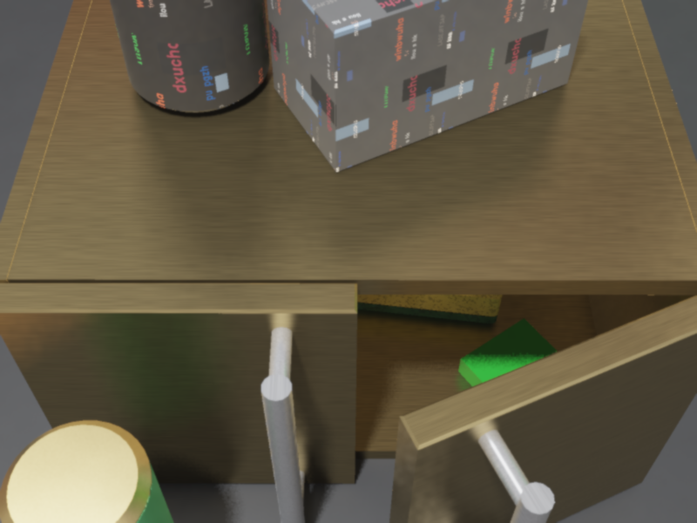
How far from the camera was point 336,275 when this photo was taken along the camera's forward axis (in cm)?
34.0

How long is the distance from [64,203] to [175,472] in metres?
0.15

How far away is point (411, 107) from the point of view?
0.37 metres

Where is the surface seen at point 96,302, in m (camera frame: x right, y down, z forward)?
(-0.095, 0.015, 0.332)

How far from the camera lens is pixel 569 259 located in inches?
13.60

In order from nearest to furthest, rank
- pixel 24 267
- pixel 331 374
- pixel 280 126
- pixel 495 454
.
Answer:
pixel 495 454 < pixel 24 267 < pixel 331 374 < pixel 280 126

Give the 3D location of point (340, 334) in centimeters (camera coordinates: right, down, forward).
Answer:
(-0.3, 2.8, 34.1)

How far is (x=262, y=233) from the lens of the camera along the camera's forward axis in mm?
354

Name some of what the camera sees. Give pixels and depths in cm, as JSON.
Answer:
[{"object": "block", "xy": [505, 353], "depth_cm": 47.3}]

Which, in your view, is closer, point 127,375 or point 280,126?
point 127,375

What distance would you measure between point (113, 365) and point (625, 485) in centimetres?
25.6

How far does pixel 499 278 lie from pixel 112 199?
0.16 meters

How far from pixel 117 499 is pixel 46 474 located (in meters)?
0.03

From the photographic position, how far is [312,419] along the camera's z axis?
39.5 centimetres

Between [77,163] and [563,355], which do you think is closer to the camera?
[563,355]

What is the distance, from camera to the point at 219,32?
36.2 centimetres

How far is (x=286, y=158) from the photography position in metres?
0.38

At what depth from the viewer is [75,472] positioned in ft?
1.02
